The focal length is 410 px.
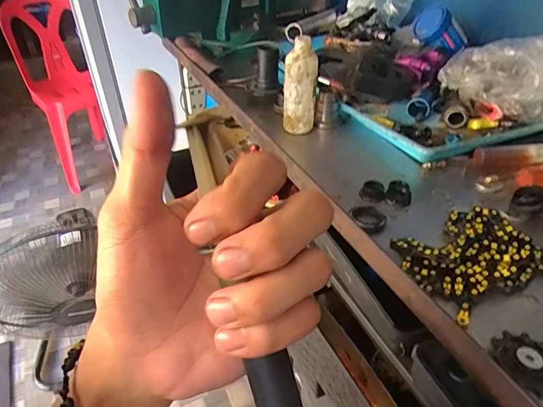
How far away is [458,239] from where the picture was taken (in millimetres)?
350

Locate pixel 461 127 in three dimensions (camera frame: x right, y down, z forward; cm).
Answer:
(23.7, -9.5, 51.9)

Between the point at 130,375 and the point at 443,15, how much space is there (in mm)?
636

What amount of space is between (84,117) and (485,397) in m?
2.337

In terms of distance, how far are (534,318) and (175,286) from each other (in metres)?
0.260

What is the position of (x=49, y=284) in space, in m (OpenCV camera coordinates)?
(-0.552, 0.201, 0.986)

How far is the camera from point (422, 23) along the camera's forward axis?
626 mm

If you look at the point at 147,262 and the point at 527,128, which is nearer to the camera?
the point at 147,262

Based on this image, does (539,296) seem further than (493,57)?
No

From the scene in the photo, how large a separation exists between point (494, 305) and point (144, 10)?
667mm

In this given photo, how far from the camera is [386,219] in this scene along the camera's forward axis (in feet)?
1.267

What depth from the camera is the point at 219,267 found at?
166 millimetres

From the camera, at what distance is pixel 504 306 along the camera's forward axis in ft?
1.002

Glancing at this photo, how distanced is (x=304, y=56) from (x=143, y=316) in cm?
38.2

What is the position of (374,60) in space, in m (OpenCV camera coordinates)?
(0.146, -0.204, 0.588)

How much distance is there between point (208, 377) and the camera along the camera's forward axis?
197 millimetres

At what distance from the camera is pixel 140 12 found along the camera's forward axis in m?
0.677

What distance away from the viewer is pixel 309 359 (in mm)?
500

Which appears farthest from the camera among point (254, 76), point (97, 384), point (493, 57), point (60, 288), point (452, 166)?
point (60, 288)

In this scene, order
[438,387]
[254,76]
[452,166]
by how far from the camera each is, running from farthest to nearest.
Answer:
[254,76]
[452,166]
[438,387]

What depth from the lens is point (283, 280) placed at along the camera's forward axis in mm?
166

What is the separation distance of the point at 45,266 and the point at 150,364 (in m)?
0.948

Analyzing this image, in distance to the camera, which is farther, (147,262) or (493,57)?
(493,57)
